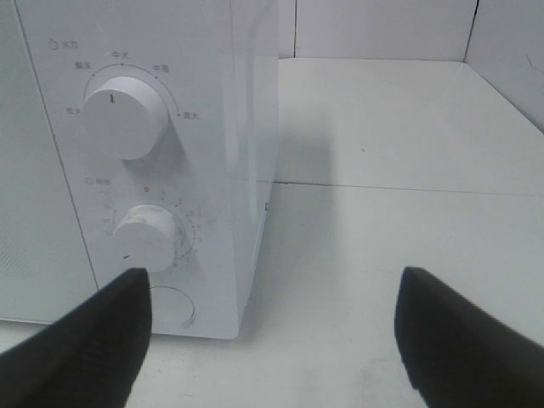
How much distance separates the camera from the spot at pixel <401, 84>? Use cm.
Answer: about 87.1 cm
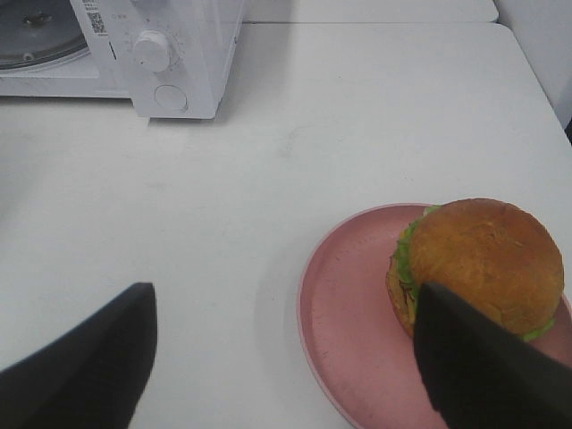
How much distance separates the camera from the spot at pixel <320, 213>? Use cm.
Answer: about 45.0 cm
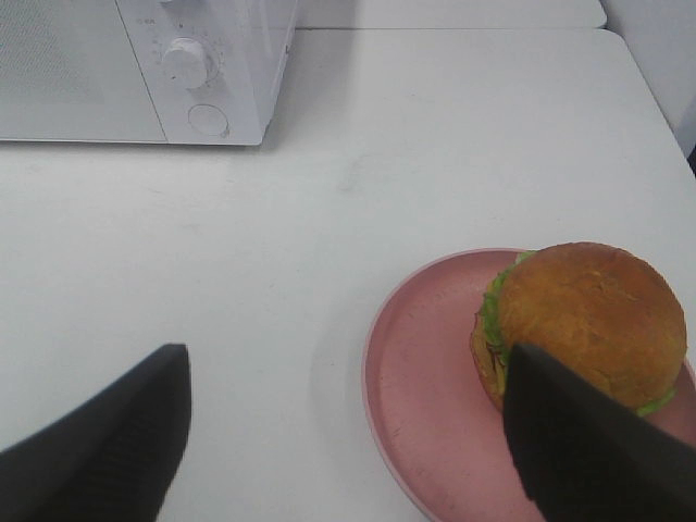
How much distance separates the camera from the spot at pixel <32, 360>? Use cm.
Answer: about 40.0 cm
